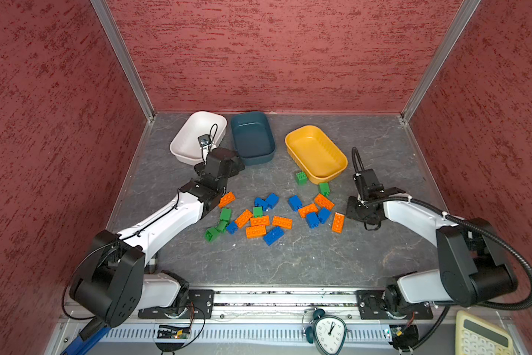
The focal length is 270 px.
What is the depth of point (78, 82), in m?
0.811
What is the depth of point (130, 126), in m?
1.120
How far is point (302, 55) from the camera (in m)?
1.025
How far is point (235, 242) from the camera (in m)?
0.877
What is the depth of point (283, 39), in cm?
97.7
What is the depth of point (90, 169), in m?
0.863
